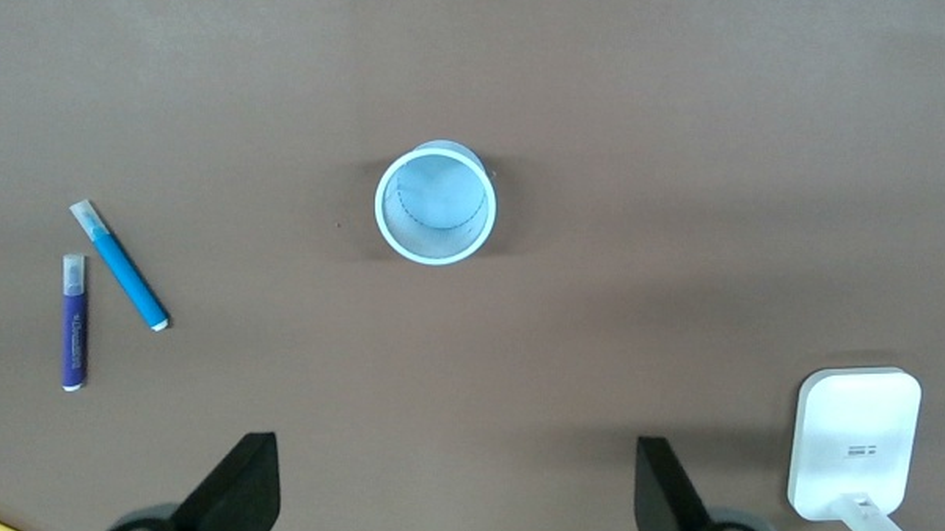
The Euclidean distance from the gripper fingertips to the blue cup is 400 millimetres.
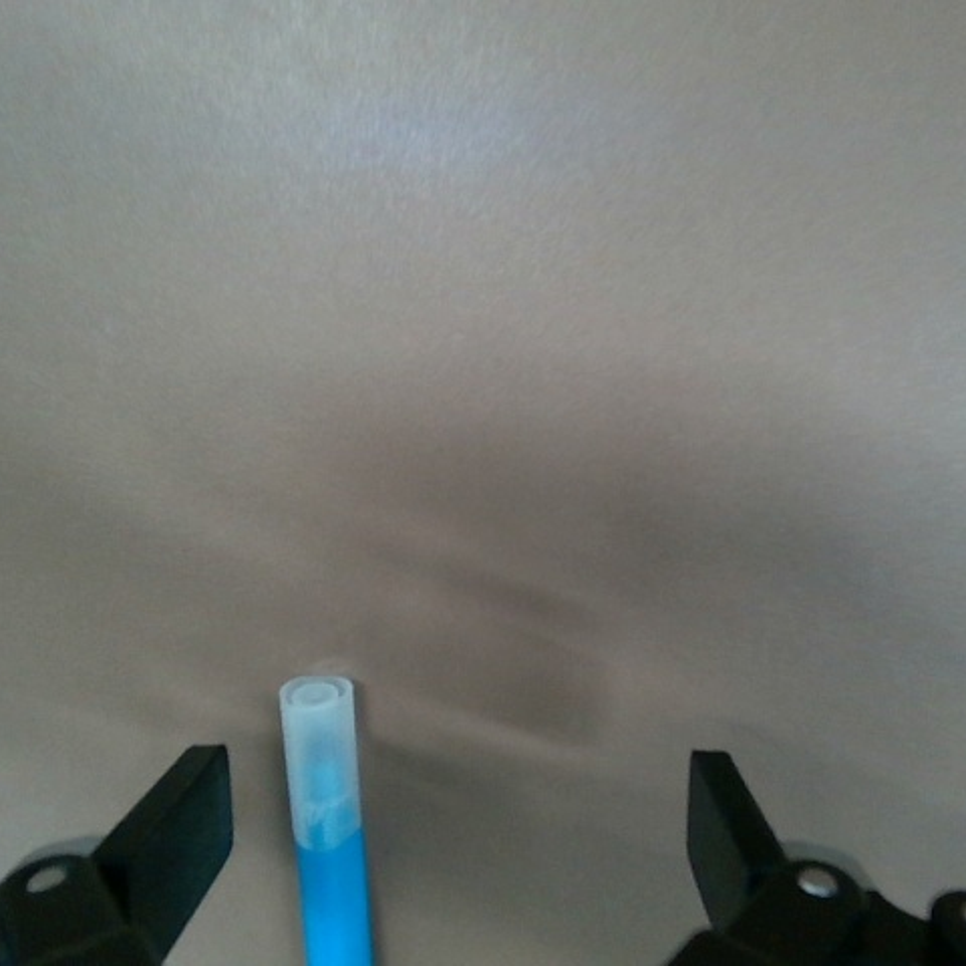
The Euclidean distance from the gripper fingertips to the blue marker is 37 millimetres.
